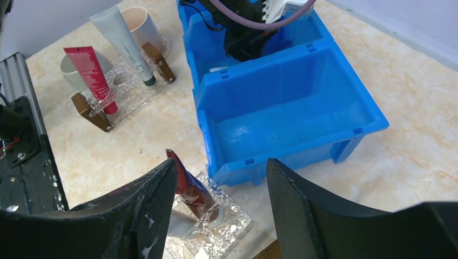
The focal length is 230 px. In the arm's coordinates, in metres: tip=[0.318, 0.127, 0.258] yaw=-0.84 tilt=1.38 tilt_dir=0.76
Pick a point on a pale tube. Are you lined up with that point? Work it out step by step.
Pale tube: pixel (108, 21)
Spot straight below the gripper: (250, 216)
Gap right in the image ≈ -0.207 m
Gap up in the image ≈ 0.286 m
Image right, in the arm's axes = (cos(yaw), sin(yaw)) = (cos(-0.84), sin(-0.84)) = (0.667, -0.745)
Image up, in the arm's axes = (-sin(yaw), cos(yaw)) = (0.745, 0.667)
Move = gap right × image right + gap up × image up = -0.207 × (0.667, -0.745) + 0.286 × (0.745, 0.667) = (0.075, 0.345) m
New position = tip + move = (0.318, 0.127) + (0.075, 0.345) = (0.393, 0.472) m
Length of the move = √(0.075² + 0.345²) = 0.353 m
Lined up (within 0.02 m)? 0.353 ≥ 0.02, so no
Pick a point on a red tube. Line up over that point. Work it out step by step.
Red tube: pixel (81, 55)
Spot straight below the gripper: (250, 216)
Gap right in the image ≈ -0.262 m
Gap up in the image ≈ 0.246 m
Image right, in the arm's axes = (cos(yaw), sin(yaw)) = (cos(-0.84), sin(-0.84)) = (0.667, -0.745)
Image up, in the arm's axes = (-sin(yaw), cos(yaw)) = (0.745, 0.667)
Move = gap right × image right + gap up × image up = -0.262 × (0.667, -0.745) + 0.246 × (0.745, 0.667) = (0.009, 0.359) m
New position = tip + move = (0.318, 0.127) + (0.009, 0.359) = (0.327, 0.486) m
Length of the move = √(0.009² + 0.359²) = 0.359 m
Lined up before moving (within 0.02 m)? 0.359 ≥ 0.02, so no
